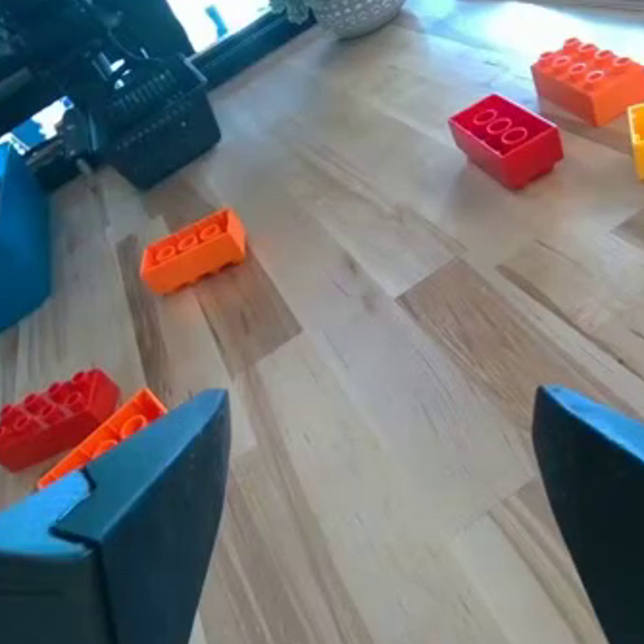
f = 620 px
[request] left/right distance from the fingertips to the orange block at (589, 79)
A. left 12.8 centimeters B. right 12.8 centimeters
[reply] B
[request] What left-right and up-down translation of the end effector aligns it with the red block at (506, 137), leaving depth alone?
A. right 8.1 centimeters, up 2.3 centimeters B. left 8.1 centimeters, down 2.3 centimeters C. right 8.1 centimeters, down 2.3 centimeters D. left 8.1 centimeters, up 2.3 centimeters
[reply] A
[request] Compute the distance along the gripper's forward axis from the finger tips to the red block at (506, 137).
A. 23.8 centimeters B. 15.3 centimeters
[reply] A
